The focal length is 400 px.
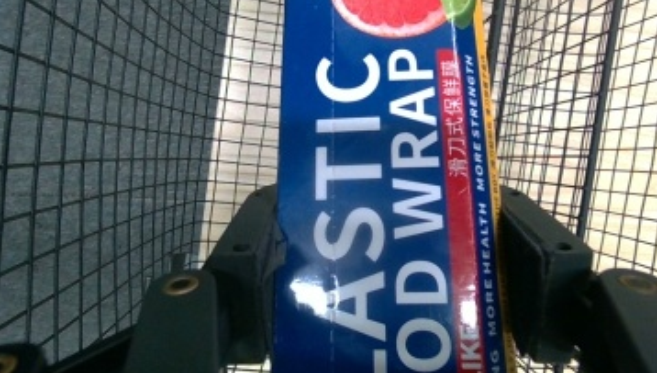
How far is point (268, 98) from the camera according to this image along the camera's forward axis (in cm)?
28.9

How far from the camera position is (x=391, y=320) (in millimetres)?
78

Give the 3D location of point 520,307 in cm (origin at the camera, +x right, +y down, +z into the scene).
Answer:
(3.8, 2.4, 7.6)

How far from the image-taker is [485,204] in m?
0.081

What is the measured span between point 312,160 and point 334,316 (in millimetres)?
33

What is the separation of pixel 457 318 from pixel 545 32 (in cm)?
29.7

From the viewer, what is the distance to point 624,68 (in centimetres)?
30.2

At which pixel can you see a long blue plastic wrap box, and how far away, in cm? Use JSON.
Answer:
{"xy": [386, 195], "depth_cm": 8.3}

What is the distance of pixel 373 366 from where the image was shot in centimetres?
7.7

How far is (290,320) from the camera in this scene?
0.265ft

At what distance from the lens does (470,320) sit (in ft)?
0.250

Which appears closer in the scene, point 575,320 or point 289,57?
point 575,320

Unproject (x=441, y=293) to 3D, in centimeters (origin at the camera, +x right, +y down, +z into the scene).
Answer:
(2.2, 2.1, 7.7)

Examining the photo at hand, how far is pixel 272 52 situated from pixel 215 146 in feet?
0.259

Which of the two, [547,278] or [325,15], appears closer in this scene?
[547,278]

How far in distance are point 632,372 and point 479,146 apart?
48 mm

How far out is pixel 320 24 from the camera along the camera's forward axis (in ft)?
0.303
